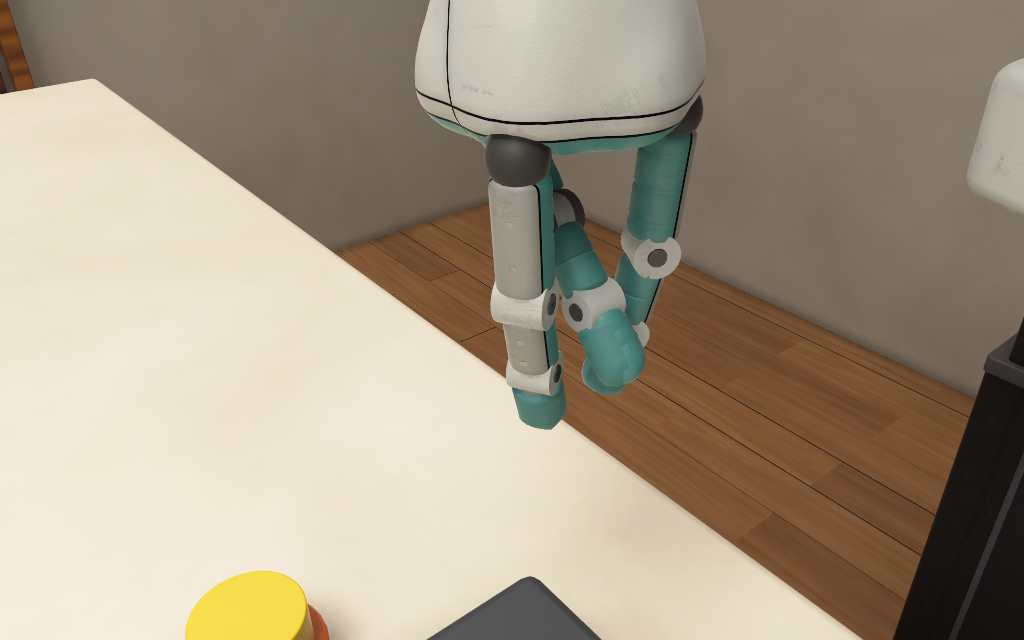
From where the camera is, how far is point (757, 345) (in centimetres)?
234.5

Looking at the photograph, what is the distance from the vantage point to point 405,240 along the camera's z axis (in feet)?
9.770

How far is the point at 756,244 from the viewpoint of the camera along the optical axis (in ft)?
8.244

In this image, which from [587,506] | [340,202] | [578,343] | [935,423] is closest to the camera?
[587,506]

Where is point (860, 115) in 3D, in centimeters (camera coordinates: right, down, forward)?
(89.7, -52.7, 210.4)

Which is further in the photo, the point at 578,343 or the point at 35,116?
the point at 578,343

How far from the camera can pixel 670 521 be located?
0.516 metres

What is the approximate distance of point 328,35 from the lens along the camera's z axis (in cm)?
257.2

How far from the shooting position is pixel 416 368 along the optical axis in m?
0.665

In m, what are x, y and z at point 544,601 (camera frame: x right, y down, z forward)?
(0.016, 0.139, 0.403)

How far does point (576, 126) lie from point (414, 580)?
359 millimetres

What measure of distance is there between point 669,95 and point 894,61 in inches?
82.24

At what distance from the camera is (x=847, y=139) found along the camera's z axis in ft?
7.070

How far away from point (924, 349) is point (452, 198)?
1730mm

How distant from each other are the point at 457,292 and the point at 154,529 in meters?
2.136

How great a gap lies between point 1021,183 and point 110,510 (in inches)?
23.11

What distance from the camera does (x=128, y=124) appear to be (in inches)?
48.35

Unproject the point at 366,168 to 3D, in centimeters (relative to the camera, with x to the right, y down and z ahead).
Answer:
(-50.8, -52.9, 285.2)

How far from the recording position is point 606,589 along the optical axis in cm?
47.1

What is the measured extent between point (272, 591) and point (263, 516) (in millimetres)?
133

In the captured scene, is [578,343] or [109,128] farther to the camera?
[578,343]

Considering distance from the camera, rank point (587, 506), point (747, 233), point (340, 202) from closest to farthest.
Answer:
point (587, 506) < point (747, 233) < point (340, 202)

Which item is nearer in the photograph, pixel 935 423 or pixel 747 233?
pixel 935 423
